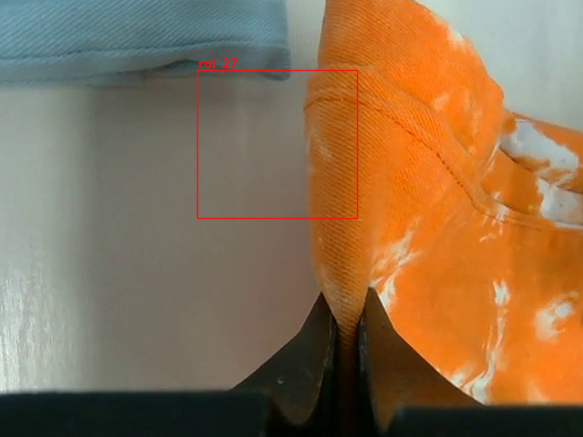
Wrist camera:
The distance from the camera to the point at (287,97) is 244 millimeters.
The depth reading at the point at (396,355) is 93 millimeters.
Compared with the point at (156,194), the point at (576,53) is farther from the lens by 102 millimeters.
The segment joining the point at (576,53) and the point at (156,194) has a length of 276 millimeters.
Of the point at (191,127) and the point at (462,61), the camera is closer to the point at (462,61).
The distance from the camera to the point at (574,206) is 287 millimeters.
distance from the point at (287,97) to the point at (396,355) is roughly 172 millimeters
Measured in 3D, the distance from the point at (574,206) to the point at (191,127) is 214 millimeters.
